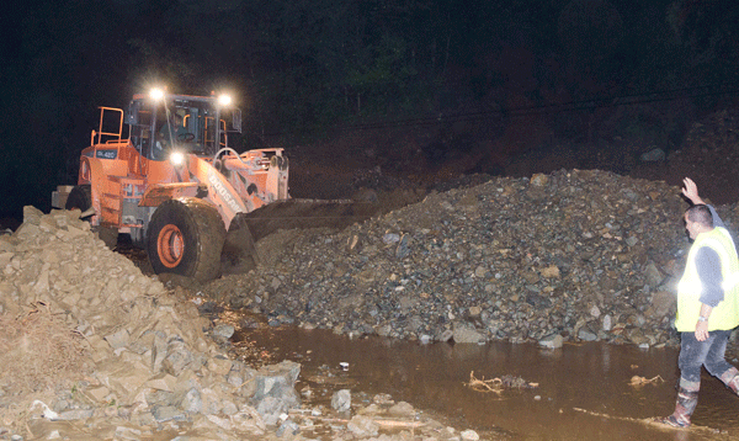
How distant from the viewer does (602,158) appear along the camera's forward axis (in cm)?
2653

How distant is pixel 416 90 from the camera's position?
110 ft

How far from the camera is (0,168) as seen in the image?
94.8ft

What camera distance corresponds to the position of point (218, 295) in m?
10.1

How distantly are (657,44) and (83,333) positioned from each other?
2906cm

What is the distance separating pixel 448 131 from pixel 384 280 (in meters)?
25.2

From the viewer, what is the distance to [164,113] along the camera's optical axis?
11.4 m

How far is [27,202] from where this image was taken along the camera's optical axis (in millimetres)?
26828

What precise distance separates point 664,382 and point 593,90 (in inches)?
1060

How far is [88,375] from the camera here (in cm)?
527

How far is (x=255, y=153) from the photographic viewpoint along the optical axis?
1209 centimetres

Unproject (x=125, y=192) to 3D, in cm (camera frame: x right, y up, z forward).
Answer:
(-453, 51, 1202)

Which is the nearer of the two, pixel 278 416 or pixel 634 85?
pixel 278 416

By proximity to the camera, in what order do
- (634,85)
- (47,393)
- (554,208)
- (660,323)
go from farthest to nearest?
(634,85)
(554,208)
(660,323)
(47,393)

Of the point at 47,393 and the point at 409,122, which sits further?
the point at 409,122

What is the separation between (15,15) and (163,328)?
3164cm

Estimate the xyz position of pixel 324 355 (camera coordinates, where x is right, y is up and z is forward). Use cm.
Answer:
(-52, -156, 752)

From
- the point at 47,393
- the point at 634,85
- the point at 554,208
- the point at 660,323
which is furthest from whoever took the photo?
the point at 634,85

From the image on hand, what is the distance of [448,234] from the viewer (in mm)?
10016

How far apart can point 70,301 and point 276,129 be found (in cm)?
2516

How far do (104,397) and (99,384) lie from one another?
188 mm

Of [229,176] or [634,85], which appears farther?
[634,85]

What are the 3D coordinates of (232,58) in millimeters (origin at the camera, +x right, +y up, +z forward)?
(-7185, 8473, 33969)
